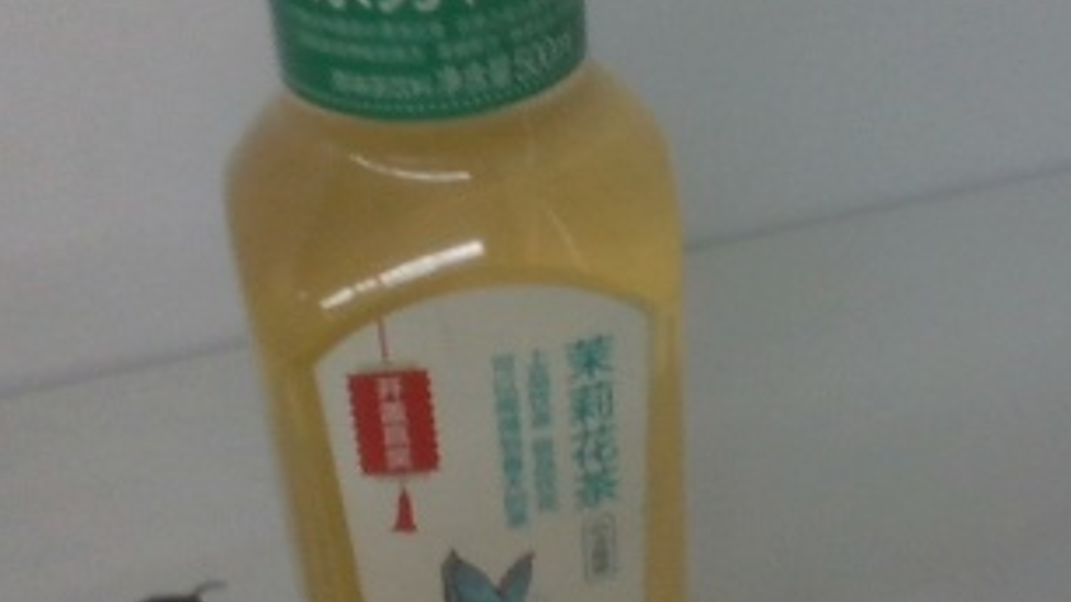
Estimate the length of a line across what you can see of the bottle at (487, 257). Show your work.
Actual size ~ 5.9 cm
Edge pixels: (249, 305), (678, 219)
Size in the image = sqrt((678 - 249)**2 + (305 - 219)**2) = 438 px
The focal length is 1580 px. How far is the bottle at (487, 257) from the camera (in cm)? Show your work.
Distance = focal length * actual size / size in the image = 1580 * 5.9 / 438 = 21.3 cm
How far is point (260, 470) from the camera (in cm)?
37.2
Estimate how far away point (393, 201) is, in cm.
20.0
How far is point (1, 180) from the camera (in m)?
0.376
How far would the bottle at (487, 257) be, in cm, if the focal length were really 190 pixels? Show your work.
Distance = focal length * actual size / size in the image = 190 * 5.9 / 438 = 2.6 cm
